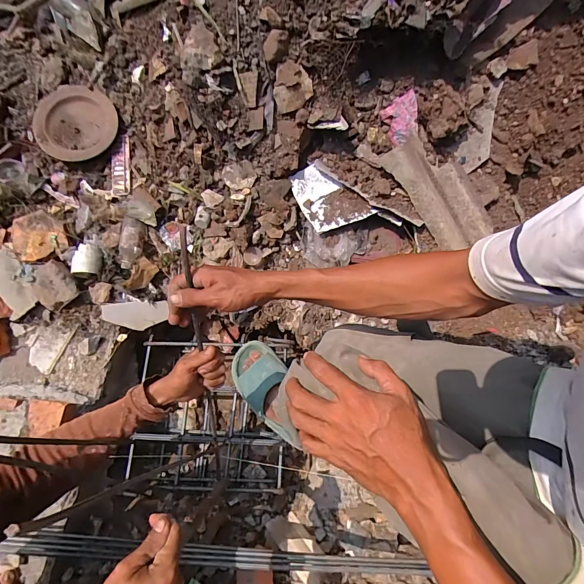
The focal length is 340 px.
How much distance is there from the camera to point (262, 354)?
0.846 metres

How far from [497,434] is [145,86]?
101.2 cm

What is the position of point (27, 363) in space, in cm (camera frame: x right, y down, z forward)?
(-64.3, 17.6, 84.8)

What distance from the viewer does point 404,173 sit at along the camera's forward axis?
0.685 meters

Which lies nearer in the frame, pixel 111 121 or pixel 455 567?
pixel 455 567

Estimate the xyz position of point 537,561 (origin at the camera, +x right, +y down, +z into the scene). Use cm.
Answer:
(22.8, 24.8, 30.4)

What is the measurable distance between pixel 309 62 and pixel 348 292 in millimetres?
497

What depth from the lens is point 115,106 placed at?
861 millimetres

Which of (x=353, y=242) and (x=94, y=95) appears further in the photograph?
(x=94, y=95)

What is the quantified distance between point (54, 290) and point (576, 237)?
960 millimetres

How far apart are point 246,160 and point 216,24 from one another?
0.251 metres

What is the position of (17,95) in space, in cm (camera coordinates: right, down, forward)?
(-69.9, -49.9, 90.2)

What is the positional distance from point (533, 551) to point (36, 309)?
1025 mm

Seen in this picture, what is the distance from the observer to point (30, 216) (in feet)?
2.823

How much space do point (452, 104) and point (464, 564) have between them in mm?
722

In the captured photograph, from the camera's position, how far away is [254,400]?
2.596 ft

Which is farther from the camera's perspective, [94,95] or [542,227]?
[94,95]

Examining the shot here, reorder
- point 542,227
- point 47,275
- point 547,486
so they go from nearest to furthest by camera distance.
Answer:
point 542,227, point 547,486, point 47,275

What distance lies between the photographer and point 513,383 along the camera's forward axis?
1.409ft

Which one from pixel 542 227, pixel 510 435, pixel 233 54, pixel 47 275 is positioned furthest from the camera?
pixel 47 275

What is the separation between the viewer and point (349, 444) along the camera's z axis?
31.9cm

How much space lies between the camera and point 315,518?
33.75 inches

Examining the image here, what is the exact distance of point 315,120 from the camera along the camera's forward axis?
0.694 meters
